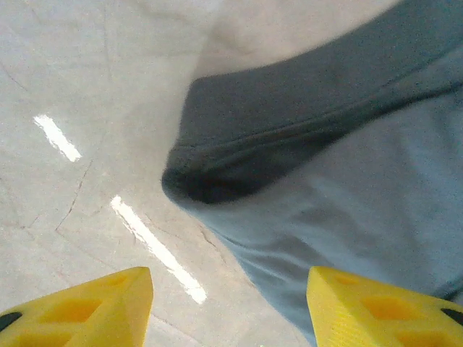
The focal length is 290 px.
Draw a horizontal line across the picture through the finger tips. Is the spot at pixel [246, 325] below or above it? below
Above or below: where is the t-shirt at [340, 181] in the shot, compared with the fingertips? above
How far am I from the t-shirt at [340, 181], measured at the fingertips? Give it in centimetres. 6.6
